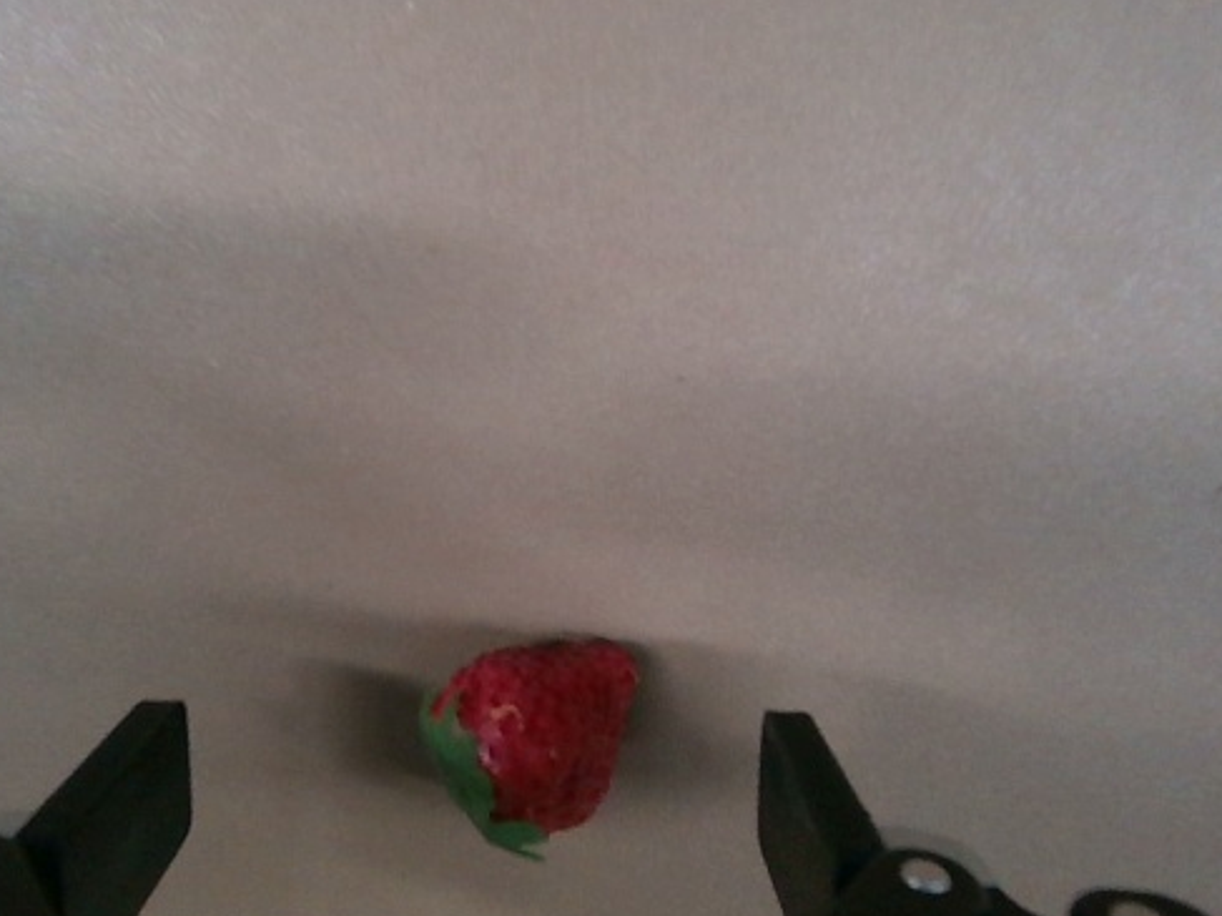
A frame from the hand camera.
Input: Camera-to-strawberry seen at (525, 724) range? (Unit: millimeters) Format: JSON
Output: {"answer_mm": 150}
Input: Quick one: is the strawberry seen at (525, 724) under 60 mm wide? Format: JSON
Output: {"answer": true}
